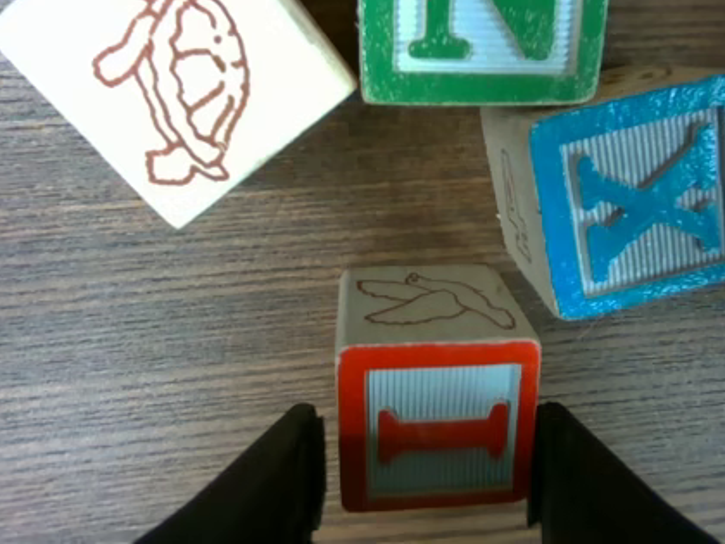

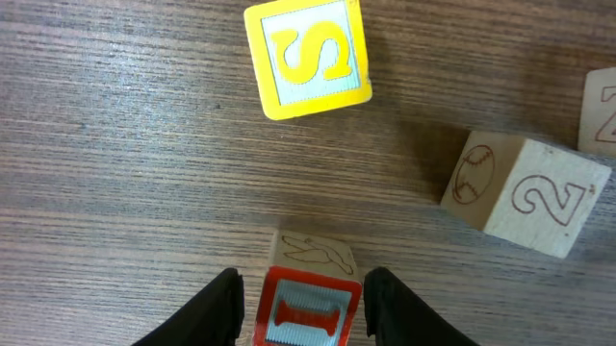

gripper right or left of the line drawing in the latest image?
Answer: Left
